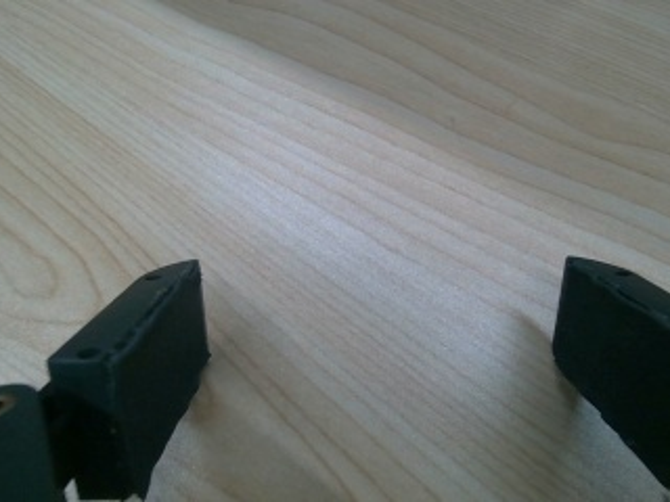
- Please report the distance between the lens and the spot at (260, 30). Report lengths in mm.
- Approximately 159 mm
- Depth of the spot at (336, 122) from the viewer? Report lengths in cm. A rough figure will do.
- Approximately 14 cm
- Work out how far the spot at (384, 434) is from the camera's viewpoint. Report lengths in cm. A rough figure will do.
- Approximately 10 cm
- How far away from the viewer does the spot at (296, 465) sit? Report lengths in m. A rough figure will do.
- Approximately 0.09 m
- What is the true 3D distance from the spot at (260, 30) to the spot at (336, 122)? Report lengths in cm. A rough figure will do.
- Approximately 5 cm
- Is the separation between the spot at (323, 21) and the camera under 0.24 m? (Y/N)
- Y
